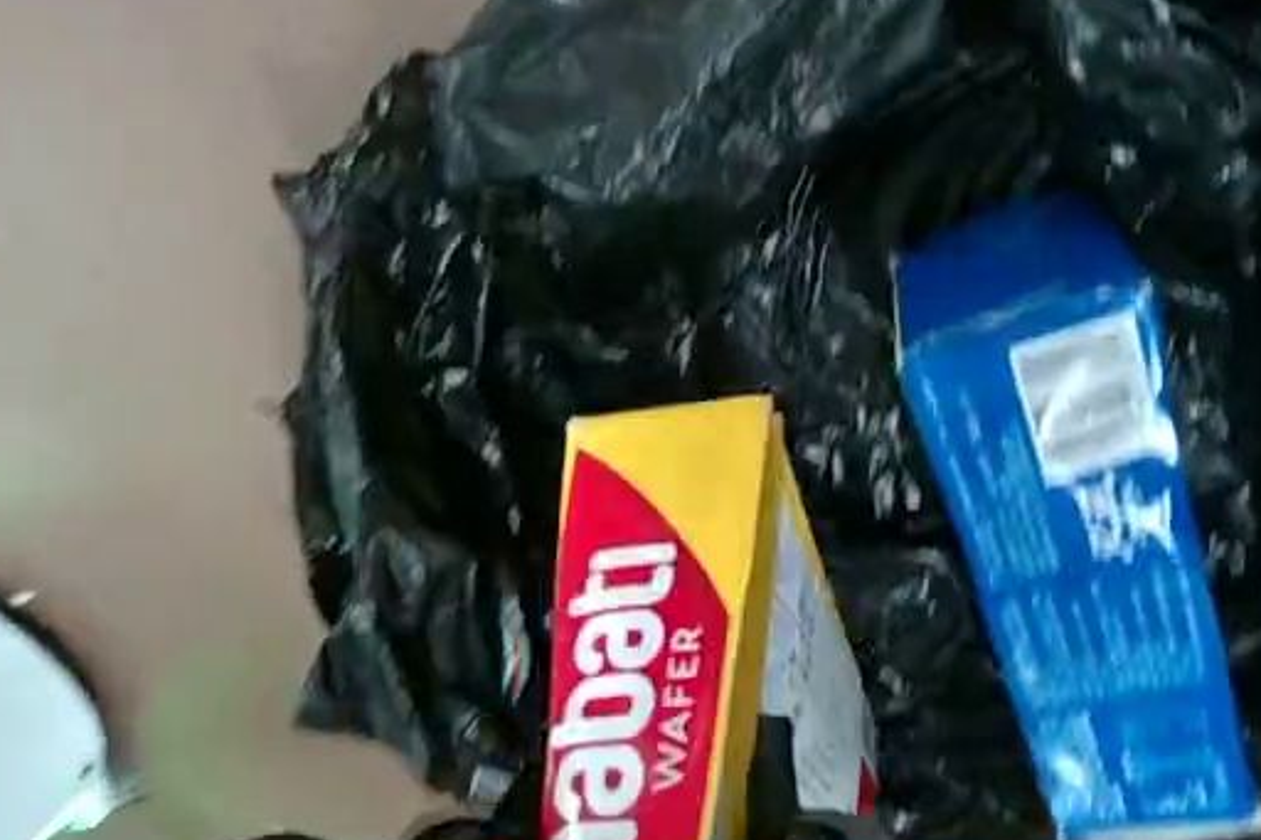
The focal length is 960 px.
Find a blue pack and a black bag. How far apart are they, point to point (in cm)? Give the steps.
Blue pack: at (1038, 390), depth ≈ 20.2 cm
Black bag: at (769, 65), depth ≈ 18.8 cm
Offset in the image plane ≈ 8.5 cm
Depth offset = 20.2 - 18.8 = 1.4 cm
Distance = √(offset in the image plane² + depth offset²) = √(8.5² + 1.4²) = 8.6 cm
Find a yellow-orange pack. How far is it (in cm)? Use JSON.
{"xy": [698, 626], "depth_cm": 11.7}
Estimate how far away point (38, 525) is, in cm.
40.2
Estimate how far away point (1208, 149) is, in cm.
19.9
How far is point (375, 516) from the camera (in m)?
0.276
